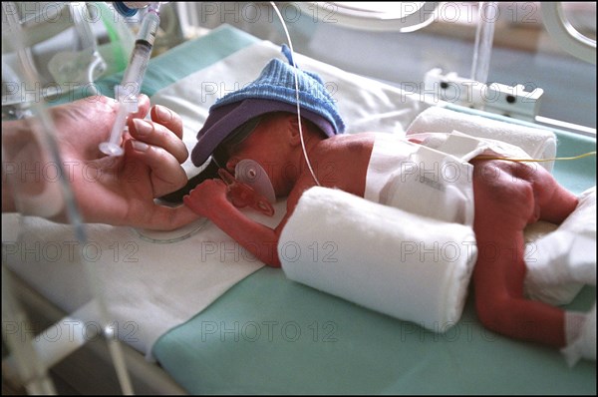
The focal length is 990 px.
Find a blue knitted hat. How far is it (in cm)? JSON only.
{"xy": [267, 102], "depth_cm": 68.0}
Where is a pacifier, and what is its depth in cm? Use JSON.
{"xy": [249, 187], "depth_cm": 68.1}
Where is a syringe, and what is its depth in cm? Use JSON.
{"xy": [132, 80], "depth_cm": 67.1}
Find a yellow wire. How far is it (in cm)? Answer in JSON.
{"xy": [536, 160], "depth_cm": 66.0}
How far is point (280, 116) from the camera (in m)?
0.689
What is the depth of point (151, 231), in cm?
67.7
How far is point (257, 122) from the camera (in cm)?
68.7
